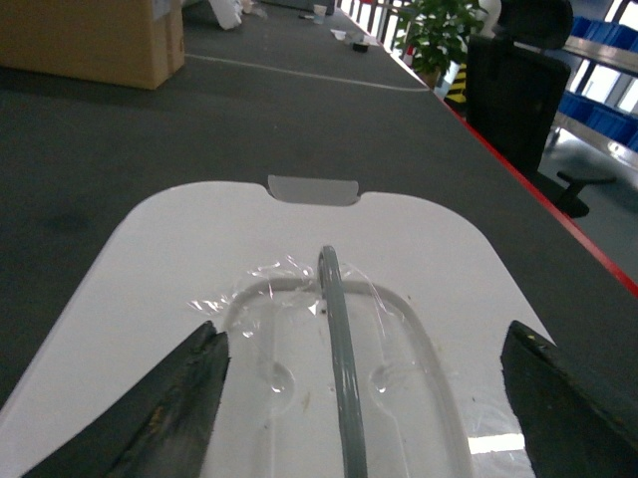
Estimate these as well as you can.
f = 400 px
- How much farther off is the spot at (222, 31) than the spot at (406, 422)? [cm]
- 133.6cm
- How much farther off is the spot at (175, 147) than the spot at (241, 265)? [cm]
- 46.7cm
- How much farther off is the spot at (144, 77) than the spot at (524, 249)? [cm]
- 24.4cm
